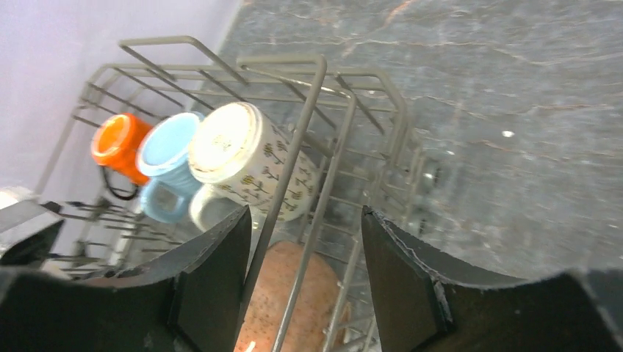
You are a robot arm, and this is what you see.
Sweeping the gripper from the image's left edge toward its right edge, which object does it meet first, the orange mug at (124, 130) or the white flower-patterned mug at (239, 146)?

the orange mug

If the orange mug at (124, 130) were nudged slightly to the left from the camera's view, would the orange mug at (124, 130) and the white flower-patterned mug at (239, 146) end up further apart or closer together?

further apart

In the camera's view, would moving the gripper a little to the right bring it sideways nearer to the light-blue mug at (163, 150)?

no

For which would a laser rangefinder at the camera measure a shorter light flight time: the white flower-patterned mug at (239, 146) or the orange mug at (124, 130)?

the white flower-patterned mug

